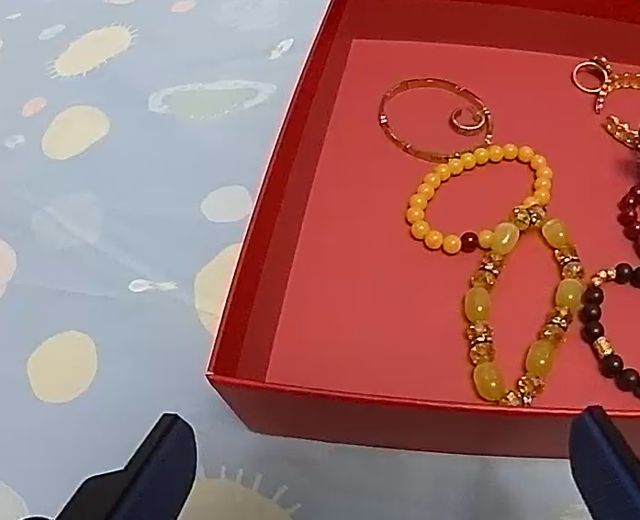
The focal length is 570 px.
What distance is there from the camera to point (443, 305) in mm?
213

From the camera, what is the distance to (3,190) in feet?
0.937

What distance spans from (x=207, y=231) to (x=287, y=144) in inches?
2.39

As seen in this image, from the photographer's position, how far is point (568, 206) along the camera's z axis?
9.21 inches

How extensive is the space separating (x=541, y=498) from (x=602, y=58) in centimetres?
23.7

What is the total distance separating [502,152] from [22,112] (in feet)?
0.981

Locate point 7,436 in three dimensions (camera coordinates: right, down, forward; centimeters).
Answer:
(-13.0, 7.2, 20.0)

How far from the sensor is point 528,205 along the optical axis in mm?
229

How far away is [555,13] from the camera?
27.8 centimetres

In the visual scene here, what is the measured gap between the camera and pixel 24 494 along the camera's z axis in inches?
7.28

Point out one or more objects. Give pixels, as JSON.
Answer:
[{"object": "yellow bead bracelet", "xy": [474, 207]}, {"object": "thin gold bangle", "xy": [432, 115]}]

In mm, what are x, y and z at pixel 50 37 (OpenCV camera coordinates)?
(-219, -175, 390)

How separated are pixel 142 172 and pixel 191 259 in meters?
0.067

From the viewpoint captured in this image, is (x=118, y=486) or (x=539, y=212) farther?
(x=539, y=212)

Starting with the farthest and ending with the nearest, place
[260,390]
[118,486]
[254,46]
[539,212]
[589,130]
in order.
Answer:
[254,46] → [589,130] → [539,212] → [260,390] → [118,486]

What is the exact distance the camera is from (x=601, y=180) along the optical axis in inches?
9.48

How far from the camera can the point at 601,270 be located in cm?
20.7

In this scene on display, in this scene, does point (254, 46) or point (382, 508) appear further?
point (254, 46)
